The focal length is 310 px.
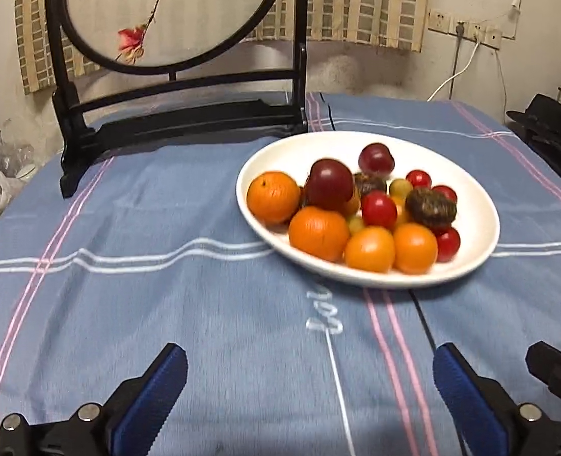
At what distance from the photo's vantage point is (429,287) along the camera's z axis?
0.22 metres

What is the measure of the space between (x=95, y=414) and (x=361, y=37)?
99.1 centimetres

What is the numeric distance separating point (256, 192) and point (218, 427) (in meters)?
0.17

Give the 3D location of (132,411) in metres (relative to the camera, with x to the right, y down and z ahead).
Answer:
(-0.042, 0.048, 0.067)

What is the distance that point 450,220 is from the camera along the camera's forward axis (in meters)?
0.21

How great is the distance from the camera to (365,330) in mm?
198

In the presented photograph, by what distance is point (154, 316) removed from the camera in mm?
209

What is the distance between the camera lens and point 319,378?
0.17 m

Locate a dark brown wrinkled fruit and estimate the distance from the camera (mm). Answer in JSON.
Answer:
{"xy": [431, 207], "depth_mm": 214}

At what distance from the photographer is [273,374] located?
0.18 meters

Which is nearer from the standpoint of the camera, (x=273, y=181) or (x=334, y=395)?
(x=334, y=395)

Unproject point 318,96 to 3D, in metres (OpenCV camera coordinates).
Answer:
(0.073, -0.273, 0.603)

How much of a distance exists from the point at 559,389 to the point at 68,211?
46.6cm

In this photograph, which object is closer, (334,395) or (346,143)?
(334,395)

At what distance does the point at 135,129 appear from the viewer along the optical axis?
15.83 inches

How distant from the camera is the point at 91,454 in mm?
48

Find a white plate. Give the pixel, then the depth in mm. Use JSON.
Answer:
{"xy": [477, 202], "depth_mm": 281}

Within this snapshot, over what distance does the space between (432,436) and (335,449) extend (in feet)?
0.19

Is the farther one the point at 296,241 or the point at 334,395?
the point at 296,241
